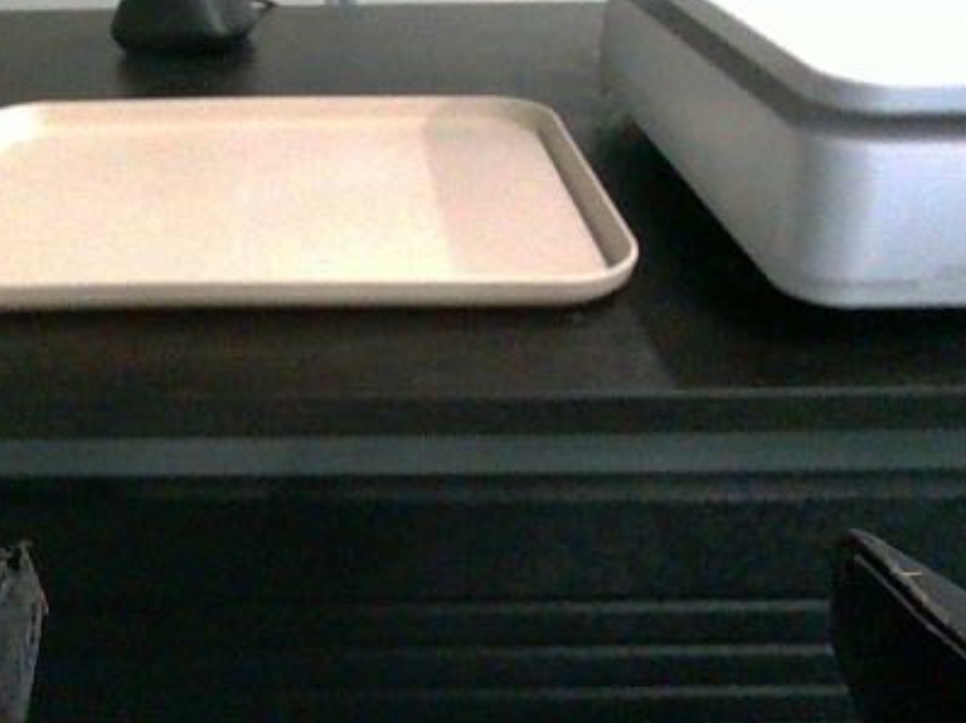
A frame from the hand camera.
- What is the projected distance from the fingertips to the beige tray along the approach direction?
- 34.4 cm
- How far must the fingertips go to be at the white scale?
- 25.4 cm
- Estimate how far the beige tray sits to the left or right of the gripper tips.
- 1.0 cm to the left
